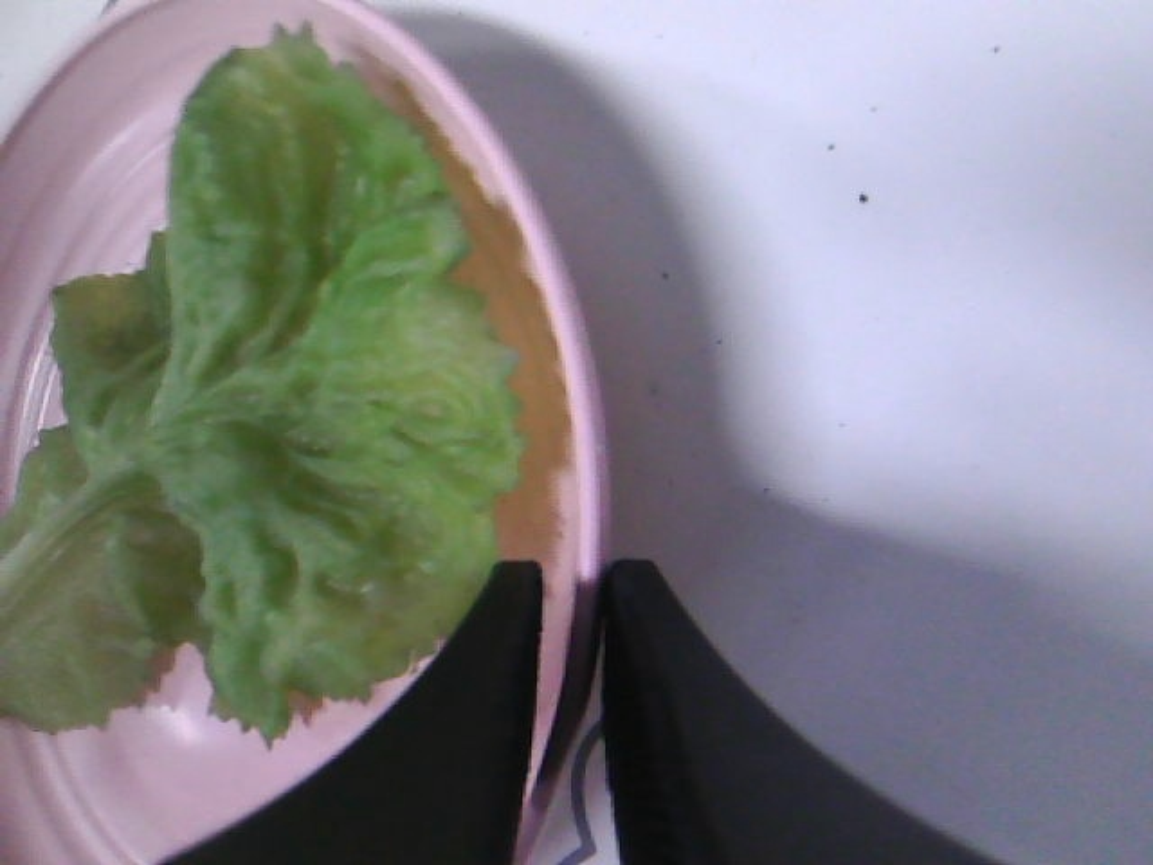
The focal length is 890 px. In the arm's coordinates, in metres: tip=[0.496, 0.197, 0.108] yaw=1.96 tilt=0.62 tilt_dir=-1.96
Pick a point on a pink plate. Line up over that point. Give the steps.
Pink plate: pixel (127, 792)
Going straight down, the gripper lands at: (596, 618)
Error right in the image ≈ -0.129 m
Error up in the image ≈ -0.056 m
Image right, in the arm's axes = (cos(yaw), sin(yaw)) = (cos(1.96), sin(1.96)) = (-0.379, 0.925)
Image up, in the arm's axes = (-sin(yaw), cos(yaw)) = (-0.925, -0.379)
Move = error right * image right + error up * image up = -0.129 * (-0.379, 0.925) + (-0.056) * (-0.925, -0.379) = (0.101, -0.098) m
Target = tip + move = (0.496, 0.197) + (0.101, -0.098) = (0.597, 0.099) m
Distance to move = sqrt(0.101^2 + (-0.098)^2) = 0.141 m
Lined up before moving (within 0.02 m)? 0.141 >= 0.02, so no
